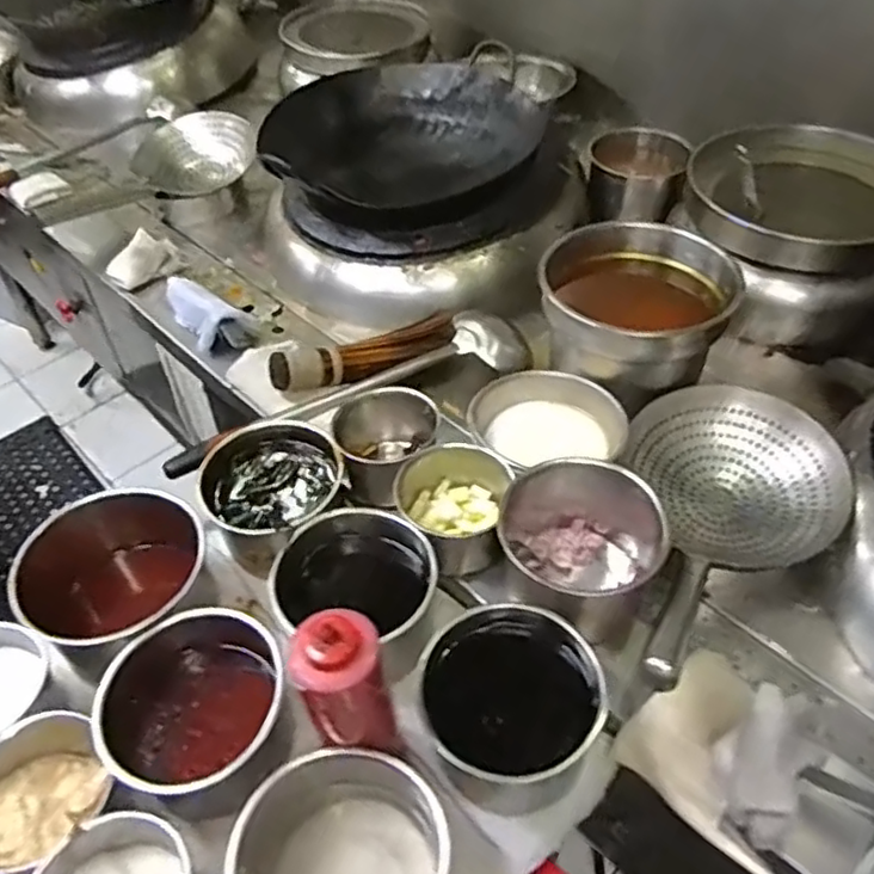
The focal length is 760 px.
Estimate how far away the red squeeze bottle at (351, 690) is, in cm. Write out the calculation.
Endpoints: (325, 610), (357, 747)
Actual size: about 11.4 cm
Apparent size = sqrt((357 - 325)^2 + (747 - 610)^2) = 141 px
Distance from the camera = focal length * actual size / apparent size = 760 * 11.4 / 141 = 61.4 cm
